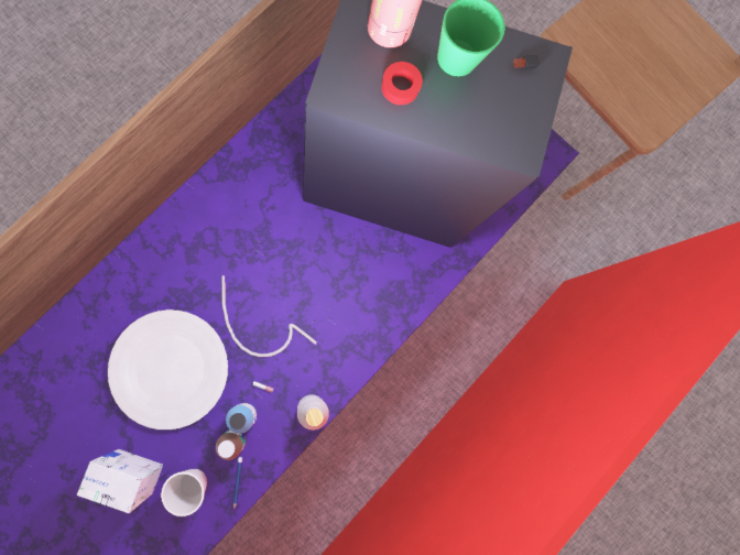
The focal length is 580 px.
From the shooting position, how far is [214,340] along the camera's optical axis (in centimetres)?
121.7

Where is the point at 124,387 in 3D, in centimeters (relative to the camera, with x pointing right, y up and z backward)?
(-51.2, -22.9, -118.5)

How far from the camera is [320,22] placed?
152.1 centimetres

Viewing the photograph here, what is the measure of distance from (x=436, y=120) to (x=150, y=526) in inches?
38.02

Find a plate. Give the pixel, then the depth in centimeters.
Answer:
(167, 369), 121.1 centimeters

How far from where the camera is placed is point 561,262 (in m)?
2.017

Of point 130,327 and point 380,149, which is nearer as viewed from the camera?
point 380,149

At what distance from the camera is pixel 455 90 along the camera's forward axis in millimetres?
871

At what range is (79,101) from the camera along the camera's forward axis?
190.3cm

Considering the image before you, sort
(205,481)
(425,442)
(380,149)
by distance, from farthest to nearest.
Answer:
(425,442) → (205,481) → (380,149)

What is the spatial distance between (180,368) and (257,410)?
0.187 m

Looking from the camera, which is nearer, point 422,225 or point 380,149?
point 380,149

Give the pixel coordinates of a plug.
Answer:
(526, 62)

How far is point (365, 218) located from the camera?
4.275 ft

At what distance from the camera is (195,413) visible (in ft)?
3.904

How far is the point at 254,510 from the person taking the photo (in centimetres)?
176.9

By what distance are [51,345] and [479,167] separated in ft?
3.100

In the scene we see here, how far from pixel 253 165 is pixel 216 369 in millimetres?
462

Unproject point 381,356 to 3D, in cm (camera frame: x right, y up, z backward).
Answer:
(2.4, -17.1, -127.5)
